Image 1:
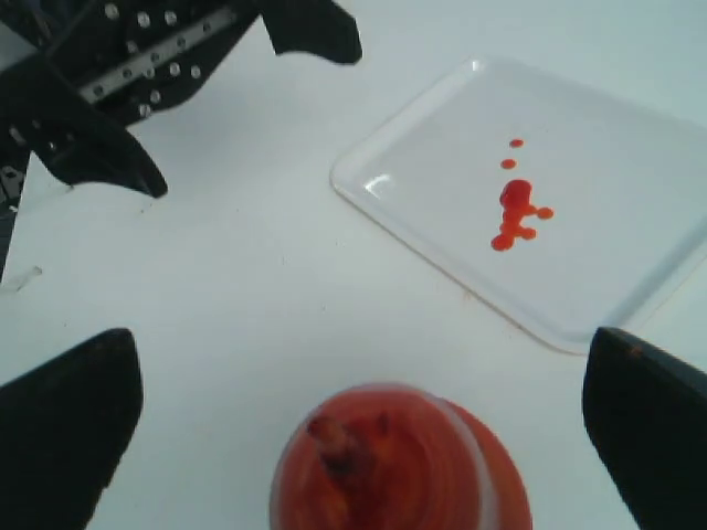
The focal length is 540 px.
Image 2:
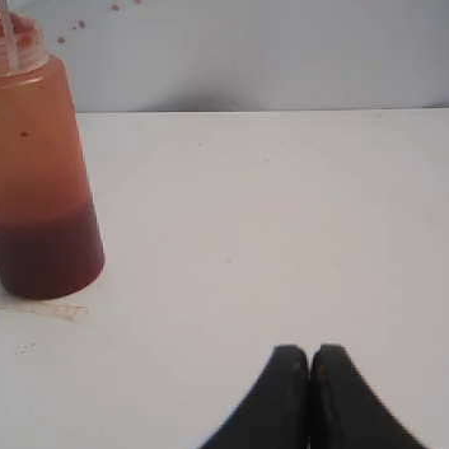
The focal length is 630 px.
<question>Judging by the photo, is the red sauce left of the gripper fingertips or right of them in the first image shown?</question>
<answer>right</answer>
